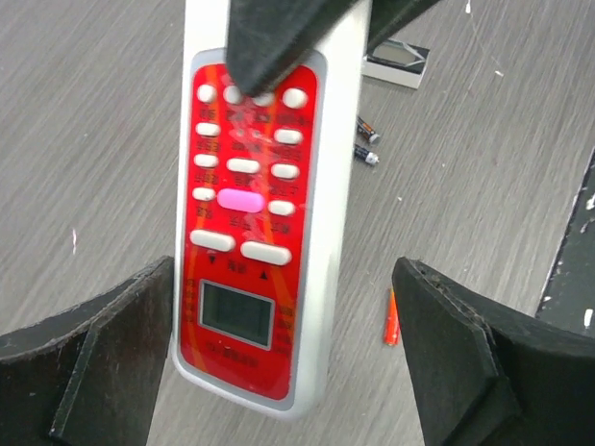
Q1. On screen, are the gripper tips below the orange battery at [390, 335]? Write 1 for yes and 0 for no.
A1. 0

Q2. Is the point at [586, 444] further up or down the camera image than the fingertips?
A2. down

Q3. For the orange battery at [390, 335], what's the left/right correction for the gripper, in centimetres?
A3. right: 6.9 cm

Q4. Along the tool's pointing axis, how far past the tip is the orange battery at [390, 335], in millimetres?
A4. 48 mm

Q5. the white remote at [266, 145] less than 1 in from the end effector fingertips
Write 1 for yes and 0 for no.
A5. 0

